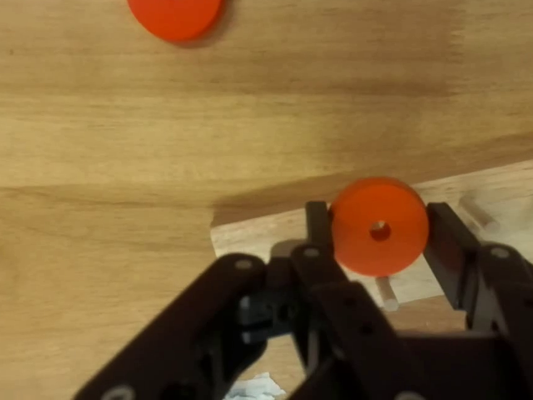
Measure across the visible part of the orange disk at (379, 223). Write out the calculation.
True size ≈ 3.5 cm
Opposite edges: (376, 177), (383, 276)
Size in pixels = √((383 - 376)² + (276 - 177)²) = 99 px
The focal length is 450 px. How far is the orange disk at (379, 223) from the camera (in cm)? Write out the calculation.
Depth = focal length · true size / size in pixels = 450 · 3.5 / 99 = 15.9 cm
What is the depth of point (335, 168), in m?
0.194
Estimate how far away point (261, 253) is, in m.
0.193
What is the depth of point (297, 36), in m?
0.179
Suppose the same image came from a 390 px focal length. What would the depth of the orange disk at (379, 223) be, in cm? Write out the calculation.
Depth = focal length · true size / size in pixels = 390 · 3.5 / 99 = 13.8 cm
